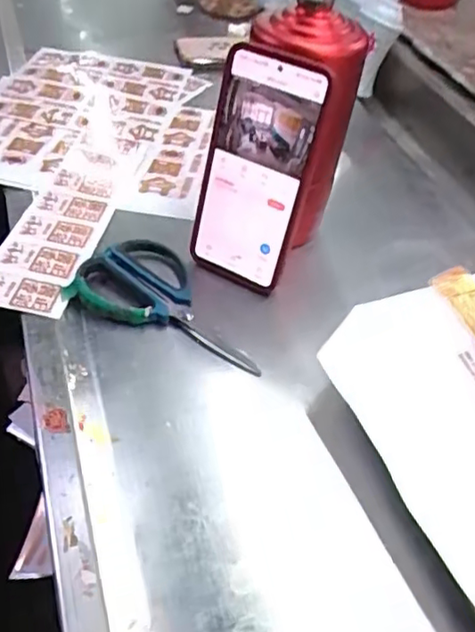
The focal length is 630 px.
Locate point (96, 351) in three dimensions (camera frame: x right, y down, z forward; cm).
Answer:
(-10.1, 2.5, 44.5)

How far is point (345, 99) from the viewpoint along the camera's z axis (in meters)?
0.46

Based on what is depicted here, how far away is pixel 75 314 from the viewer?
0.47m

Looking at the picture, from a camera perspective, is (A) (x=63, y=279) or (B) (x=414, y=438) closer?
(B) (x=414, y=438)

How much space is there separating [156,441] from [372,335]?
0.538 ft

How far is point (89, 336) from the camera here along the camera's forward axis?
45.5cm

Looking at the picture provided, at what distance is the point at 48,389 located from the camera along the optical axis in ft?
1.37

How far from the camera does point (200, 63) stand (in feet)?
2.74

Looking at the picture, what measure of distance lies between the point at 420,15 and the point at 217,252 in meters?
0.64

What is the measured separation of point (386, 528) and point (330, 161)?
27.5cm

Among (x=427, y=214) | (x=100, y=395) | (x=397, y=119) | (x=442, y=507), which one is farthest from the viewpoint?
(x=397, y=119)

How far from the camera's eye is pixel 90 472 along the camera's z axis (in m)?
0.37

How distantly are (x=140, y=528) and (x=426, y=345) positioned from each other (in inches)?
9.07

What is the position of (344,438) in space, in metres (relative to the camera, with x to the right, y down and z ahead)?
(0.071, 0.081, 0.415)

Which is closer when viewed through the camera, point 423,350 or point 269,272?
point 423,350

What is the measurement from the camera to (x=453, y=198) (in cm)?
68.1

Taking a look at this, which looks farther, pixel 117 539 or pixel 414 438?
pixel 414 438

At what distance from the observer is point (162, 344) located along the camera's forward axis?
0.46 m

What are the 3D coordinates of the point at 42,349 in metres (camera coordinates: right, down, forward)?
(-0.139, 0.024, 0.439)

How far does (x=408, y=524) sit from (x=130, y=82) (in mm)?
616

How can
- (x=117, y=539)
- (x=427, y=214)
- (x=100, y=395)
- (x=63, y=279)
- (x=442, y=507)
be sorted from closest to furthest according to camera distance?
1. (x=117, y=539)
2. (x=442, y=507)
3. (x=100, y=395)
4. (x=63, y=279)
5. (x=427, y=214)

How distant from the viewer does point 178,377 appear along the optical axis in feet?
1.43
